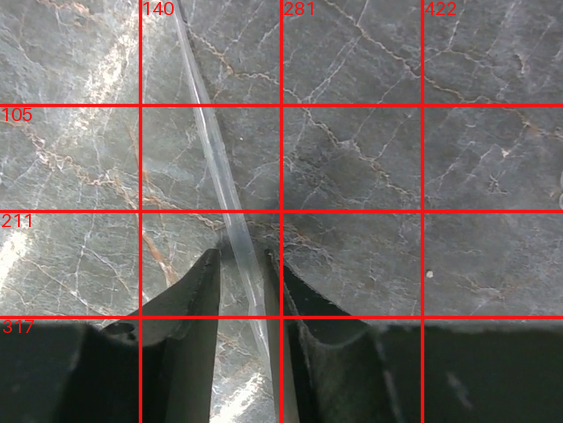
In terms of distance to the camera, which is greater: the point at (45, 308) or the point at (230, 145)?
The point at (45, 308)

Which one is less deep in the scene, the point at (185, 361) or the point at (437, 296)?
The point at (185, 361)

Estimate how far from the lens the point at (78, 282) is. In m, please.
0.155 m

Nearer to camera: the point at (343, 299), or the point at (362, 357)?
The point at (362, 357)

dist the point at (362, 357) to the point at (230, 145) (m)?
0.111 m

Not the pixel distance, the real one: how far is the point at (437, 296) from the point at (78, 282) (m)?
0.150 m

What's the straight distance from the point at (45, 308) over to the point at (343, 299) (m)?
0.131 m

